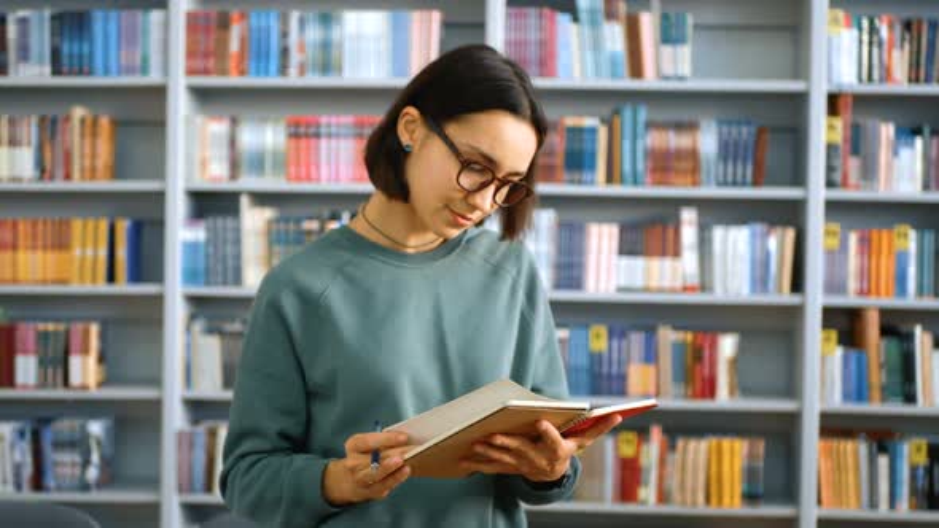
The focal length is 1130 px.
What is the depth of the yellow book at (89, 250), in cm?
386.7
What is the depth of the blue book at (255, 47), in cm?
380.7
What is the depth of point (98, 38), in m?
3.842
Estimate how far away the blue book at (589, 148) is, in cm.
373.4
